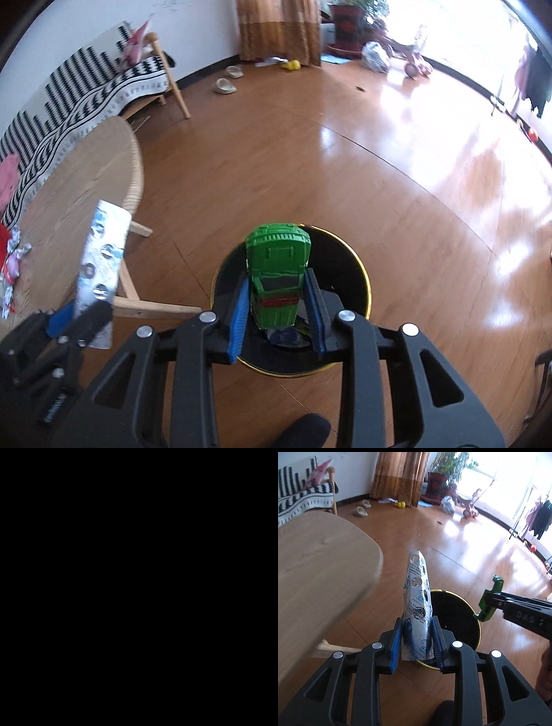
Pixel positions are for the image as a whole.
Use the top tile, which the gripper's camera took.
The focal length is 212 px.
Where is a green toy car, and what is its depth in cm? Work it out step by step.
Location: (276, 272)
Edge pixels: (248, 276), (303, 275)
Size in the image = √((303 - 248)² + (276 - 275)²) = 55 px
True size ≈ 3.1 cm
Depth = focal length × true size / size in the image = 212 × 3.1 / 55 = 11.9 cm
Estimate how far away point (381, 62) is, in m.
1.235
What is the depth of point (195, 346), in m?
0.061
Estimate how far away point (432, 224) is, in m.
0.601
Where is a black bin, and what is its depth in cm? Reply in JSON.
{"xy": [348, 275], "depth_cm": 35.2}
